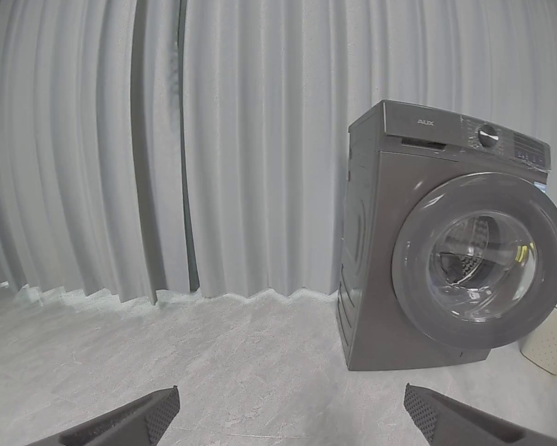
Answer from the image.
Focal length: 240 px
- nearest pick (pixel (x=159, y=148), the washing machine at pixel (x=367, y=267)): the washing machine at pixel (x=367, y=267)
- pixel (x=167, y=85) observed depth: 96.3 cm
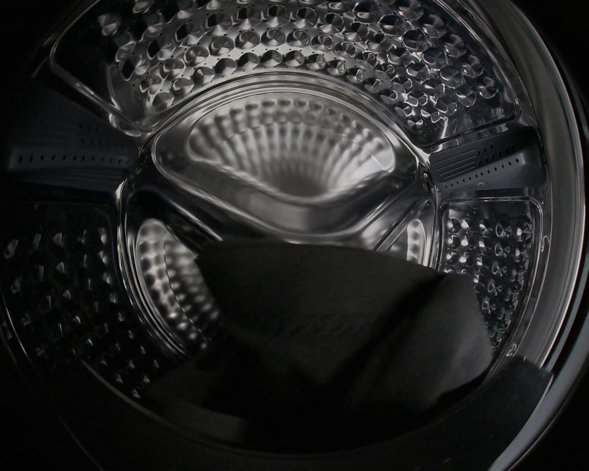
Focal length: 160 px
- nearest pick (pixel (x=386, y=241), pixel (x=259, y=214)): pixel (x=259, y=214)
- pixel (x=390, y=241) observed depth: 18.5 cm
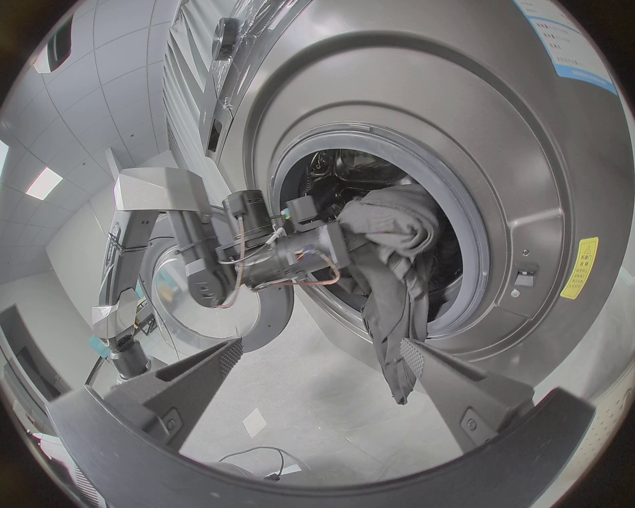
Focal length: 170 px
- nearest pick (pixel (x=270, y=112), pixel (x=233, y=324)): pixel (x=270, y=112)
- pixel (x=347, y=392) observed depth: 44.8 cm
